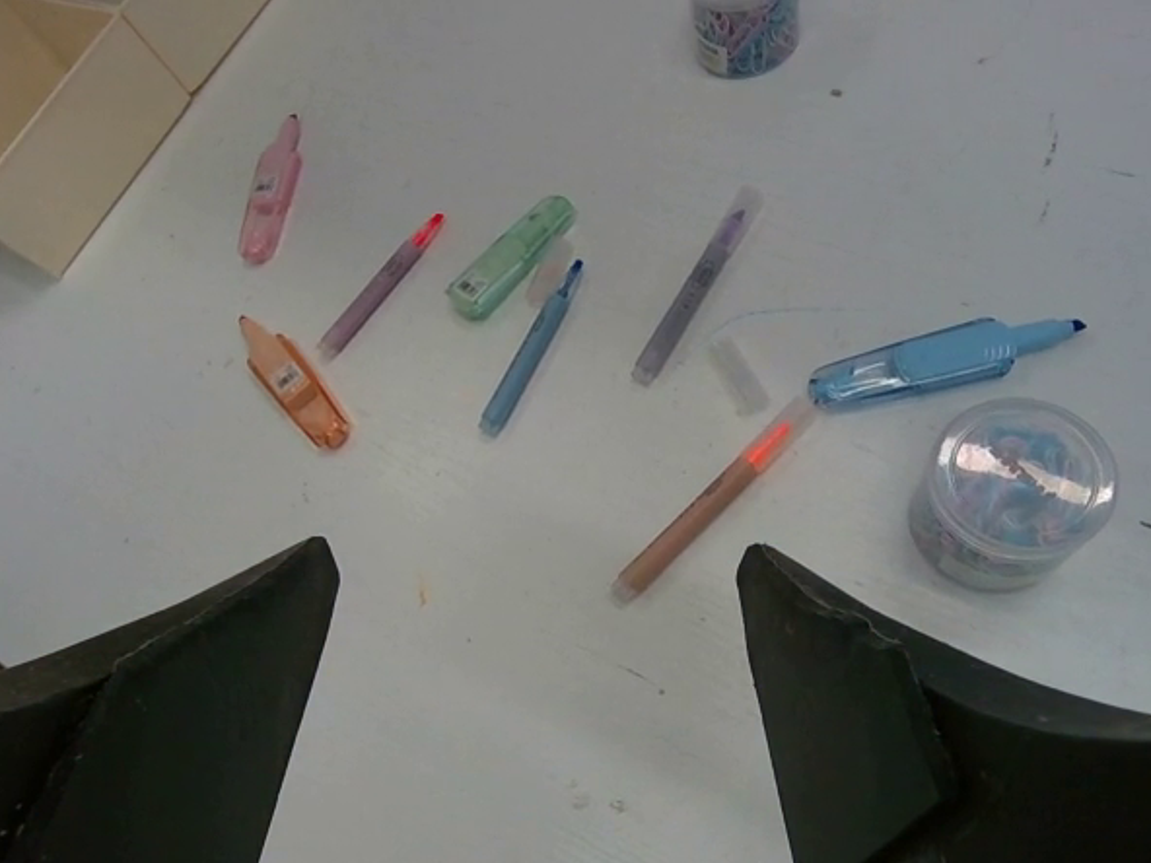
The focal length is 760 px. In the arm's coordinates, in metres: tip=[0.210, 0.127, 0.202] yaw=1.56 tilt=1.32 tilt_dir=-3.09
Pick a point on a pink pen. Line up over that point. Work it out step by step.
Pink pen: pixel (280, 162)
Where the gripper would land: (670, 695)
Gap right in the image ≈ -0.231 m
Gap up in the image ≈ 0.337 m
Image right, in the arm's axes = (cos(yaw), sin(yaw)) = (cos(1.56), sin(1.56)) = (0.011, 1.000)
Image up, in the arm's axes = (-sin(yaw), cos(yaw)) = (-1.000, 0.011)
Move = gap right × image right + gap up × image up = -0.231 × (0.011, 1.000) + 0.337 × (-1.000, 0.011) = (-0.340, -0.227) m
Target = tip + move = (0.210, 0.127) + (-0.340, -0.227) = (-0.130, -0.100) m
Length of the move = √((-0.340)² + (-0.227)²) = 0.409 m
Lined up to begin with (within 0.02 m)? 0.409 ≥ 0.02, so no
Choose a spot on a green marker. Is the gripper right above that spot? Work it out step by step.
Green marker: pixel (518, 249)
Where the gripper would land: (670, 695)
Gap right in the image ≈ -0.068 m
Gap up in the image ≈ 0.232 m
Image right, in the arm's axes = (cos(yaw), sin(yaw)) = (cos(1.56), sin(1.56)) = (0.011, 1.000)
Image up, in the arm's axes = (-sin(yaw), cos(yaw)) = (-1.000, 0.011)
Move = gap right × image right + gap up × image up = -0.068 × (0.011, 1.000) + 0.232 × (-1.000, 0.011) = (-0.233, -0.065) m
Target = tip + move = (0.210, 0.127) + (-0.233, -0.065) = (-0.023, 0.062) m
Length of the move = √((-0.233)² + (-0.065)²) = 0.242 m
Lined up (within 0.02 m)? 0.242 ≥ 0.02, so no
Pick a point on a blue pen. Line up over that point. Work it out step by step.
Blue pen: pixel (496, 414)
Where the gripper would land: (670, 695)
Gap right in the image ≈ -0.078 m
Gap up in the image ≈ 0.136 m
Image right, in the arm's axes = (cos(yaw), sin(yaw)) = (cos(1.56), sin(1.56)) = (0.011, 1.000)
Image up, in the arm's axes = (-sin(yaw), cos(yaw)) = (-1.000, 0.011)
Move = gap right × image right + gap up × image up = -0.078 × (0.011, 1.000) + 0.136 × (-1.000, 0.011) = (-0.137, -0.077) m
Target = tip + move = (0.210, 0.127) + (-0.137, -0.077) = (0.073, 0.050) m
Length of the move = √((-0.137)² + (-0.077)²) = 0.157 m
Lined up to begin with (within 0.02 m)? 0.157 ≥ 0.02, so no
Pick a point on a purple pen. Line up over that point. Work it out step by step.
Purple pen: pixel (409, 253)
Where the gripper would land: (670, 695)
Gap right in the image ≈ -0.136 m
Gap up in the image ≈ 0.248 m
Image right, in the arm's axes = (cos(yaw), sin(yaw)) = (cos(1.56), sin(1.56)) = (0.011, 1.000)
Image up, in the arm's axes = (-sin(yaw), cos(yaw)) = (-1.000, 0.011)
Move = gap right × image right + gap up × image up = -0.136 × (0.011, 1.000) + 0.248 × (-1.000, 0.011) = (-0.249, -0.133) m
Target = tip + move = (0.210, 0.127) + (-0.249, -0.133) = (-0.039, -0.006) m
Length of the move = √((-0.249)² + (-0.133)²) = 0.282 m
Lined up to begin with (within 0.02 m)? 0.282 ≥ 0.02, so no
